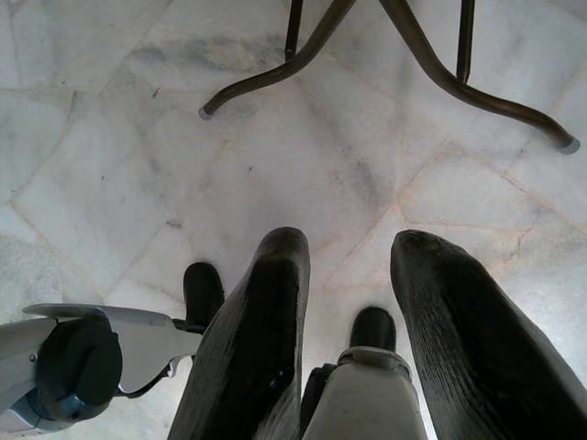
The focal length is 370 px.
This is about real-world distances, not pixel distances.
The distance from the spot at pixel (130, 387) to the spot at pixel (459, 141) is 61 centimetres.
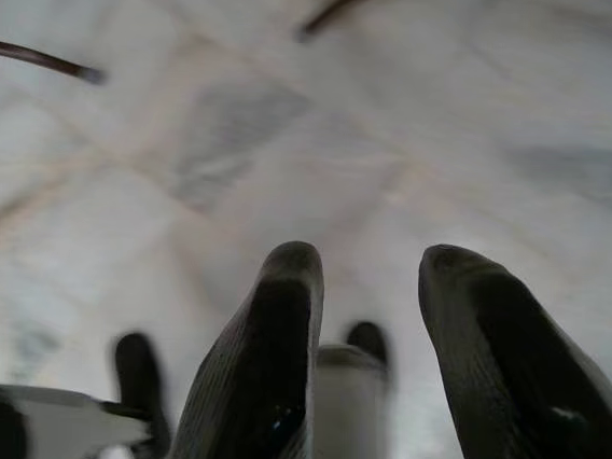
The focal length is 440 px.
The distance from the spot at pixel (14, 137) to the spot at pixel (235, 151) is 44 centimetres.
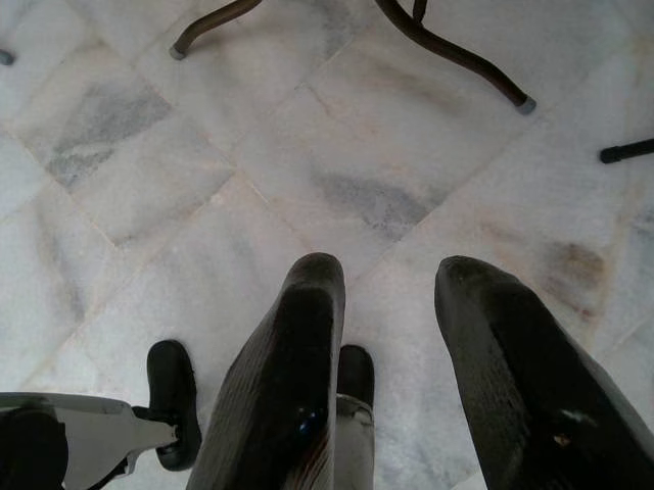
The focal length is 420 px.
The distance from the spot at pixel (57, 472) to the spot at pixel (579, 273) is 70 centimetres.
